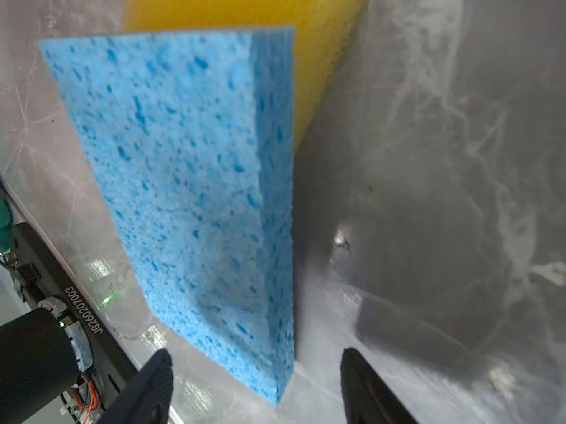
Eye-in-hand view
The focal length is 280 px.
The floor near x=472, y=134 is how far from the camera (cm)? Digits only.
8.1
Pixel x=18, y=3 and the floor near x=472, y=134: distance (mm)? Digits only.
254
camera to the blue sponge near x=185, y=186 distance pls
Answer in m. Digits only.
0.070
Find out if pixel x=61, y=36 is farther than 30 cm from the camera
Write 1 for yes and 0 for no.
0
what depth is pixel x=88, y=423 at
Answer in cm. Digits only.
23.1
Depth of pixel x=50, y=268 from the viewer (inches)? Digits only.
8.2
